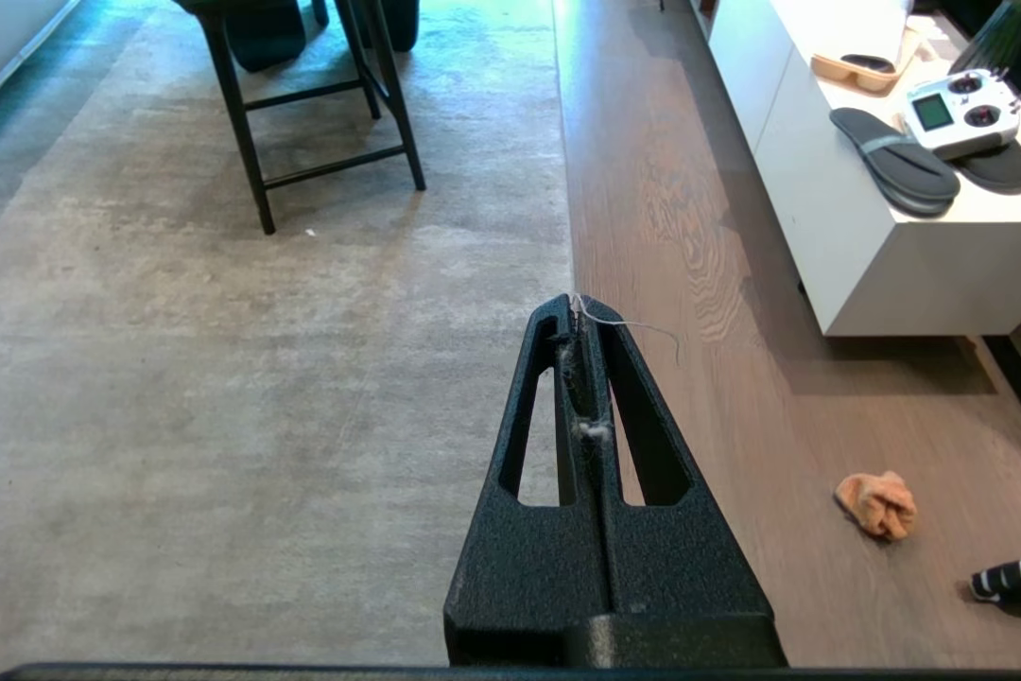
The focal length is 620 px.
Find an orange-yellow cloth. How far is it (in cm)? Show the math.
Location: (872, 495)
Edges: (858, 522), (904, 482)
Size in pixels = √((904 - 858)² + (522 - 482)²) = 61 px
Physical size ≈ 10.1 cm
Depth = focal length × physical size / size in pixels = 620 × 10.1 / 61 = 102.7 cm
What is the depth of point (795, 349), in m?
1.322
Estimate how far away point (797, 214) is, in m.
1.331
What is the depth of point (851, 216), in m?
1.105
